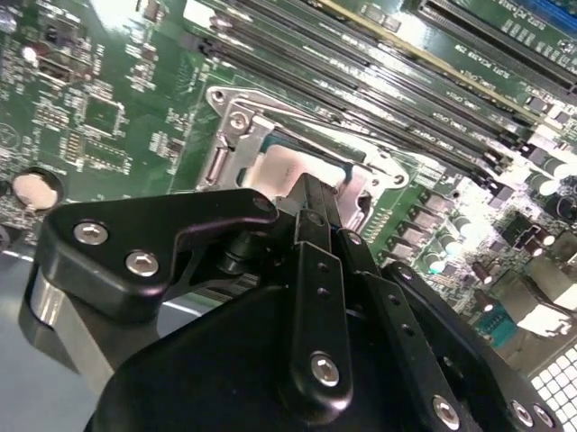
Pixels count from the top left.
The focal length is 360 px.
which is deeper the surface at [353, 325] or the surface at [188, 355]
The surface at [353, 325]
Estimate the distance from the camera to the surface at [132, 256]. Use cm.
Approx. 7.3 cm
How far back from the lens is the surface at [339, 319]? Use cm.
Approx. 7.9 cm
